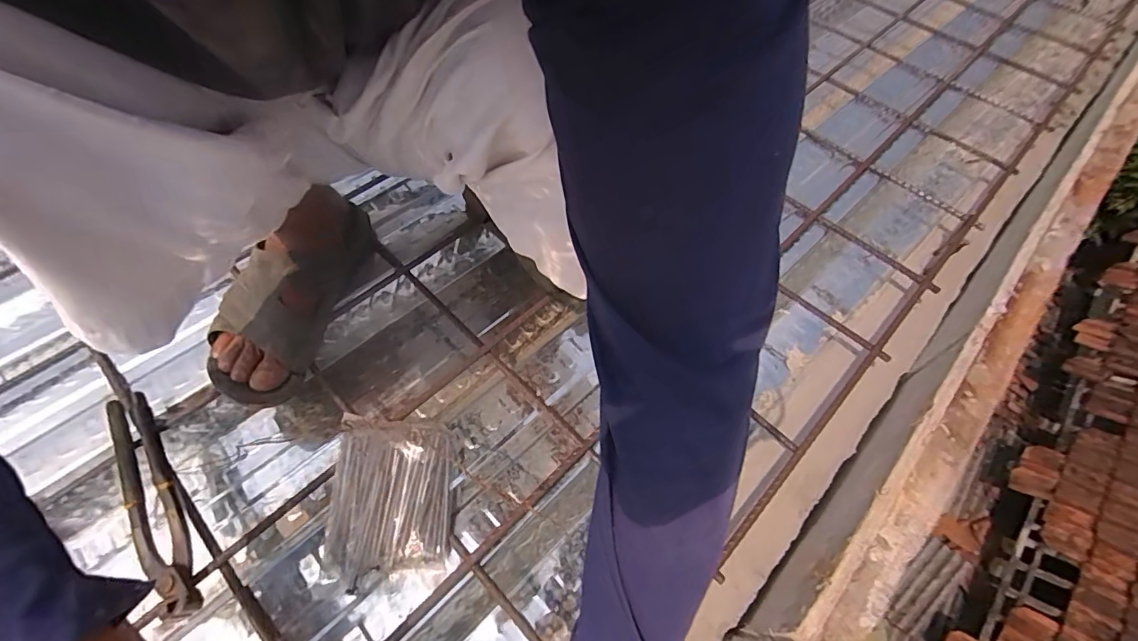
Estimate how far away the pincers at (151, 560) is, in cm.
43.6
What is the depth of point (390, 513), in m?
0.43
